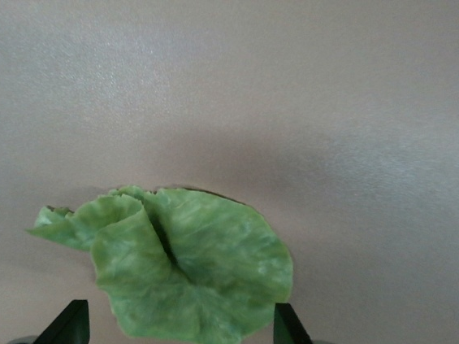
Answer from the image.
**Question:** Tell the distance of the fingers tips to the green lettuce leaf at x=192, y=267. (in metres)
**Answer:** 0.032 m

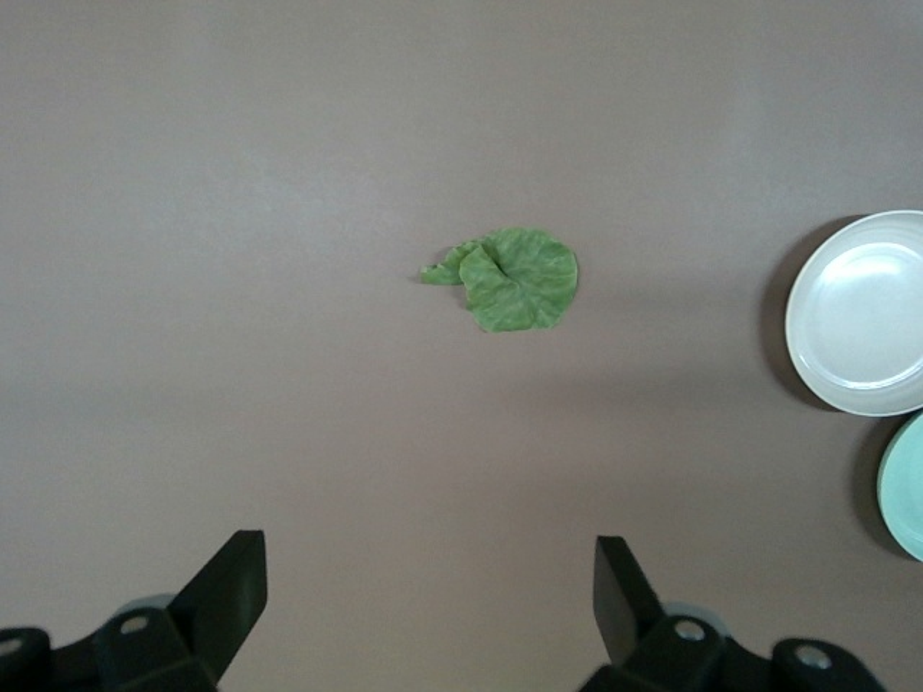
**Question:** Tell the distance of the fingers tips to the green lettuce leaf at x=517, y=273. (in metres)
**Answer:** 0.413 m

